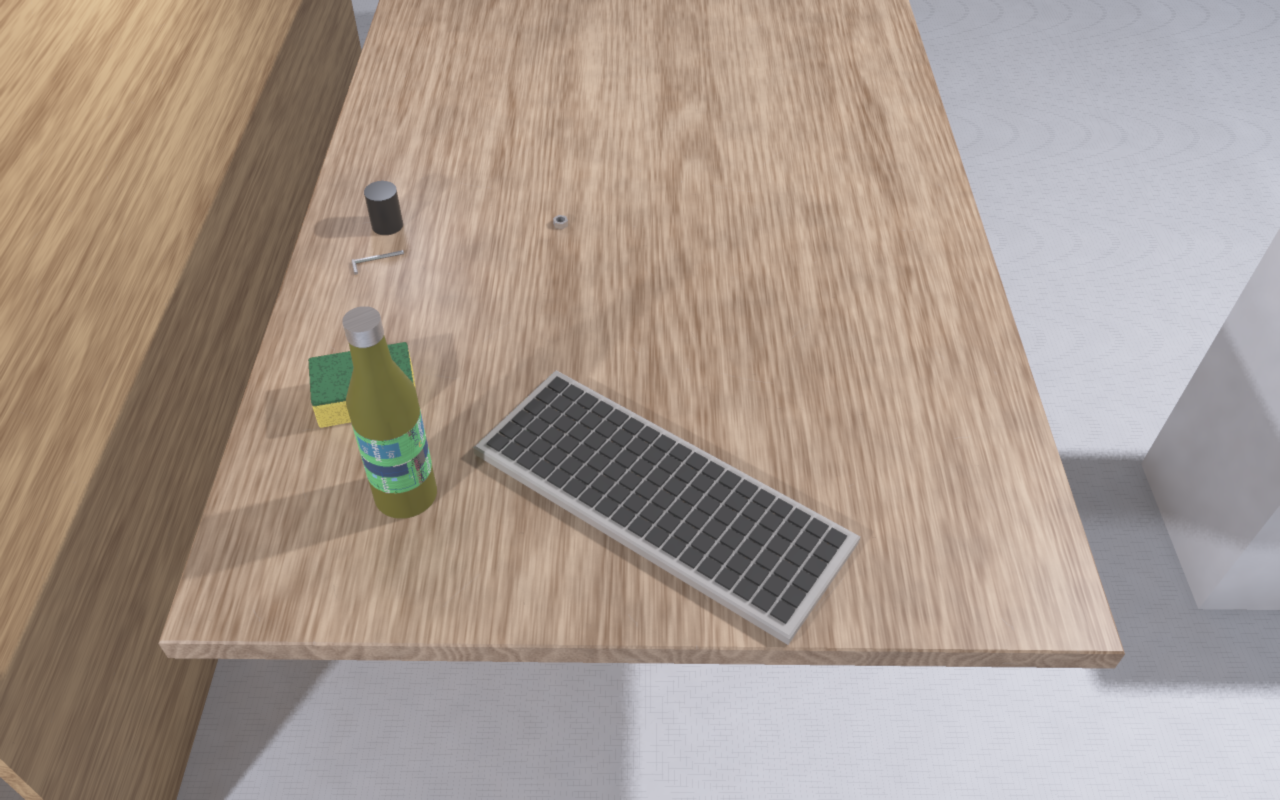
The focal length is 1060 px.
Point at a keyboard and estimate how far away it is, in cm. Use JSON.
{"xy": [672, 503], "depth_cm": 99.5}
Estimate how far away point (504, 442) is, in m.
1.038
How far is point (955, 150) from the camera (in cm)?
140.2
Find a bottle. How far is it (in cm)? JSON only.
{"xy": [387, 421], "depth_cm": 89.4}
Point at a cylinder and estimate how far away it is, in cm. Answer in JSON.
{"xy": [383, 207], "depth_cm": 124.1}
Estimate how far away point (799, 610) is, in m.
0.920
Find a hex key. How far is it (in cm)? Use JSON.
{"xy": [373, 258], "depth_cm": 123.8}
